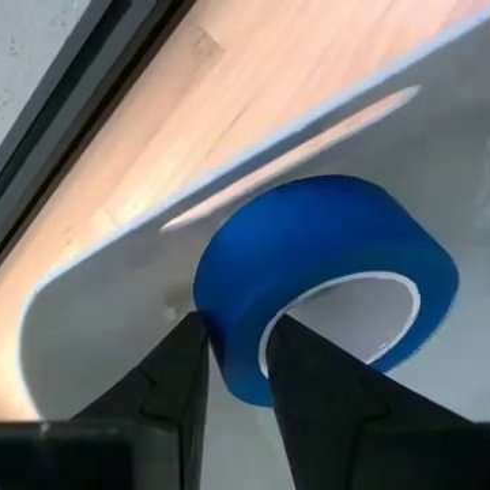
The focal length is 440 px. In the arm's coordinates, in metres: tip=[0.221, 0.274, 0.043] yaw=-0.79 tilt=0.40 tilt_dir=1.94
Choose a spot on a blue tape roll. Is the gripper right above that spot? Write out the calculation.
Blue tape roll: at (325, 278)
Where the gripper would land: (233, 326)
Error right in the image ≈ 0.022 m
Error up in the image ≈ 0.016 m
Image right, in the arm's axes = (cos(yaw), sin(yaw)) = (cos(-0.79), sin(-0.79)) = (0.704, -0.710)
Image up, in the arm's axes = (-sin(yaw), cos(yaw)) = (0.710, 0.704)
Move = error right · image right + error up · image up = 0.022 · (0.704, -0.710) + 0.016 · (0.710, 0.704) = (0.027, -0.004) m
Goal = tip + move = (0.221, 0.274) + (0.027, -0.004) = (0.248, 0.270) m
Length of the move = √(0.027² + (-0.004)²) = 0.027 m
Lined up (within 0.02 m)? 0.027 ≥ 0.02, so no
